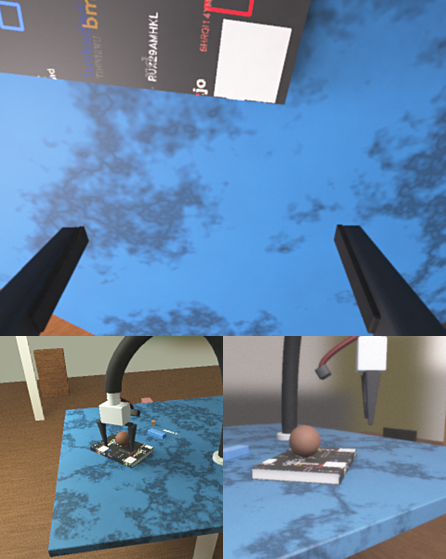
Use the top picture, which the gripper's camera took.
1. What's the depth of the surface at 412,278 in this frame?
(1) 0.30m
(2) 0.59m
(1)
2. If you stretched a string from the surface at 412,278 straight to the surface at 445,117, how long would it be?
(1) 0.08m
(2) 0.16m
(2)
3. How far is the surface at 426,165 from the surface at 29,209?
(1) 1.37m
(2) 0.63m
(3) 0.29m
(3)
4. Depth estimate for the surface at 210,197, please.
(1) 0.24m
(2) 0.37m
(1)
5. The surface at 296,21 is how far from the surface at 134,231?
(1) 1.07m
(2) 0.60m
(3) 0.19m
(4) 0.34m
(3)
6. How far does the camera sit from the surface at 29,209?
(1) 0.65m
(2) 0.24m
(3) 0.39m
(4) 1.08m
(2)
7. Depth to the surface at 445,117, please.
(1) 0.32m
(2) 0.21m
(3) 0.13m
(2)
